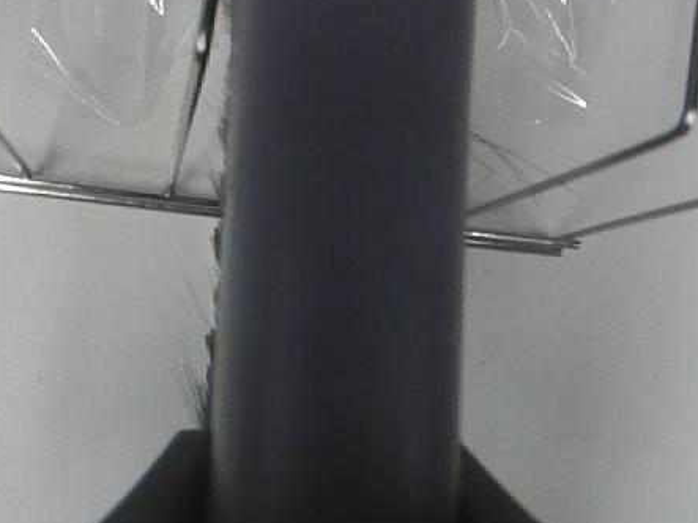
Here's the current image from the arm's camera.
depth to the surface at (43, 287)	20.2 cm
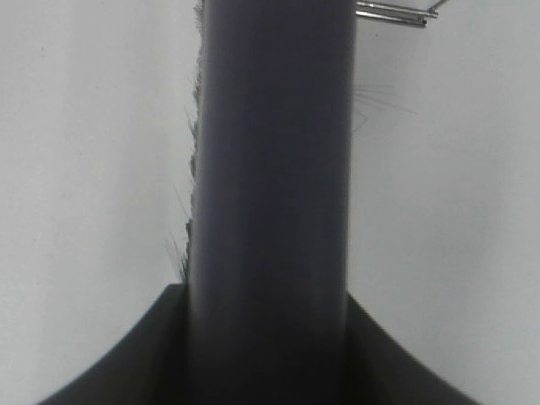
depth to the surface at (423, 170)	23.7 cm
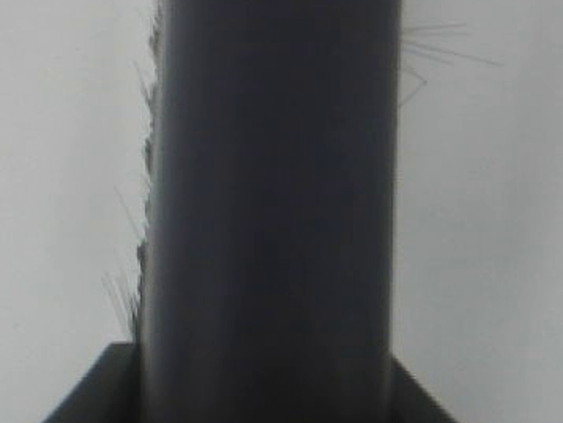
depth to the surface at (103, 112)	26.7 cm
